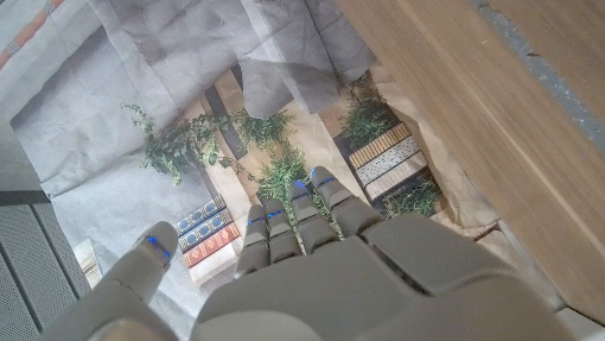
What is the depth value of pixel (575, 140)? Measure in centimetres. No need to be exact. Roughly 27 cm from the viewpoint.
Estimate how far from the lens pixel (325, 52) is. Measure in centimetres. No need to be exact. 57 cm or so.
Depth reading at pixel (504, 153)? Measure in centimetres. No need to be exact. Pixel (504, 153) sits about 37 cm away.
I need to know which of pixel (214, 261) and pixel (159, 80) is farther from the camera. Probably pixel (159, 80).
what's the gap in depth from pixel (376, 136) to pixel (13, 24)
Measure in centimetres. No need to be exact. Estimated 18 cm.
